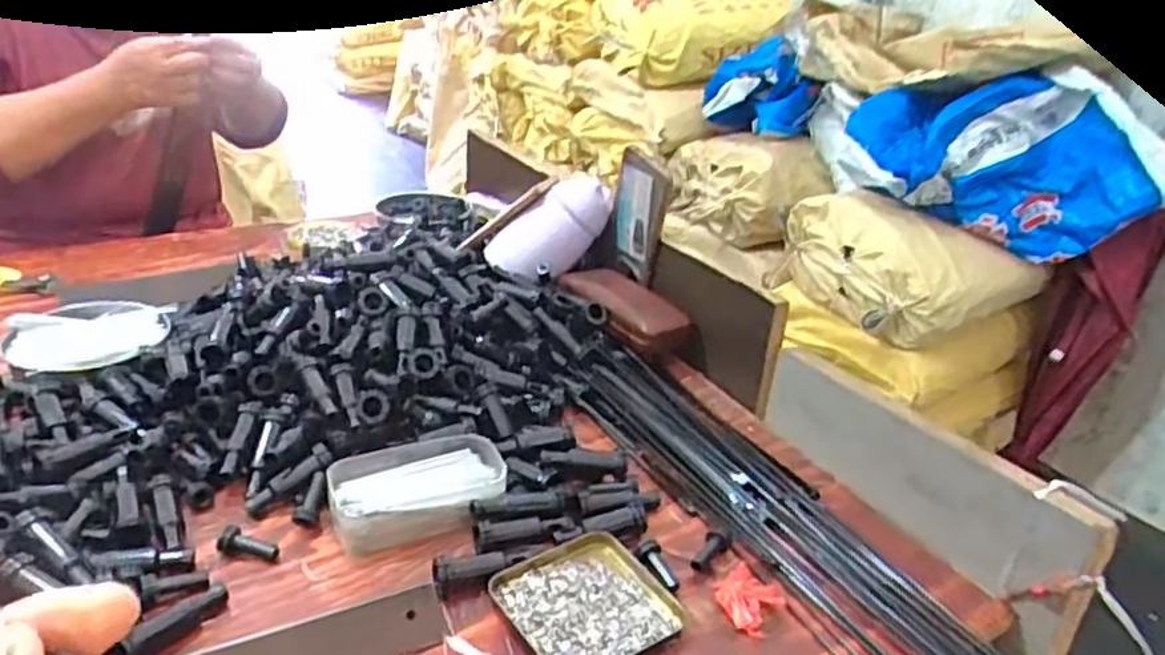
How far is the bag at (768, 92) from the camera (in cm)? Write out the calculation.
Edges: (704, 88), (822, 88)
Actual size ≈ 26.6 cm
Apparent size = 822 - 704 = 118 px
Focal length ≈ 820 px
Depth = focal length × actual size / apparent size = 820 × 26.6 / 118 = 184.8 cm
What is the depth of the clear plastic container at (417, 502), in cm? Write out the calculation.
Edges: (329, 512), (507, 468)
Actual size ≈ 13.1 cm
Apparent size = √((507 - 329)² + (512 - 468)²) = 183 px
Depth = focal length × actual size / apparent size = 820 × 13.1 / 183 = 58.7 cm
